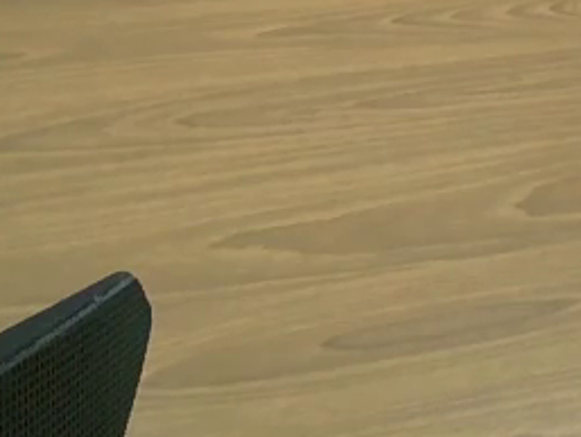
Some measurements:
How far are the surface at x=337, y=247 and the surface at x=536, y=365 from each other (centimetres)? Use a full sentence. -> Taking depth into account, the surface at x=337, y=247 and the surface at x=536, y=365 are 13.3 centimetres apart.
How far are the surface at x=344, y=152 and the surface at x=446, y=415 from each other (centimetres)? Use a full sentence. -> Taking depth into account, the surface at x=344, y=152 and the surface at x=446, y=415 are 18.1 centimetres apart.
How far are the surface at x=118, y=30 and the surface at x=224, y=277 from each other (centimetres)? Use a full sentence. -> Taking depth into account, the surface at x=118, y=30 and the surface at x=224, y=277 are 20.3 centimetres apart.
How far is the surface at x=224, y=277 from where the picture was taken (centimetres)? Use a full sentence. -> The camera is separated from the surface at x=224, y=277 by 50.9 centimetres.
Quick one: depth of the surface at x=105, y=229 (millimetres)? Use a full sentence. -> From the viewpoint of this photo, the surface at x=105, y=229 is 522 millimetres away.
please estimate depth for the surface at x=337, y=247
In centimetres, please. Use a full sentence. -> Seen from the camera, the surface at x=337, y=247 lies at a depth of 52.3 centimetres.
